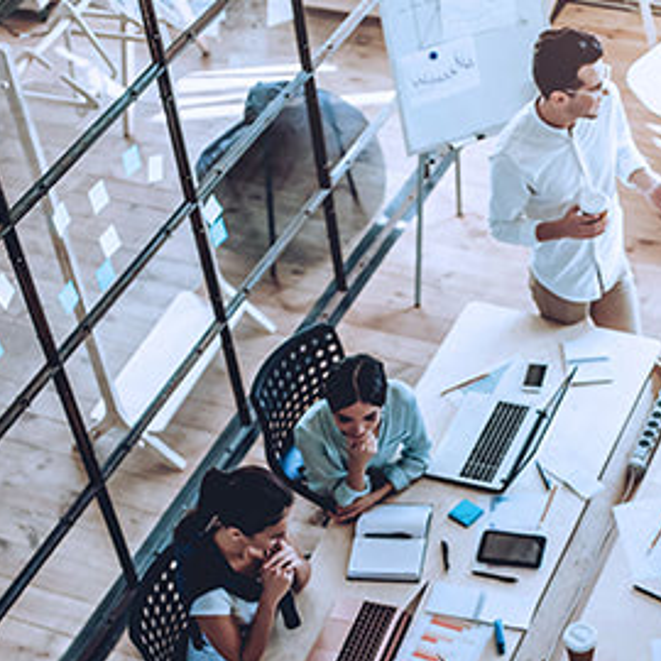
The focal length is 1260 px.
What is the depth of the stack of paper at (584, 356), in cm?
420.3
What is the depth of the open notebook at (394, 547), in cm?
362.3
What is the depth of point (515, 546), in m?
3.584
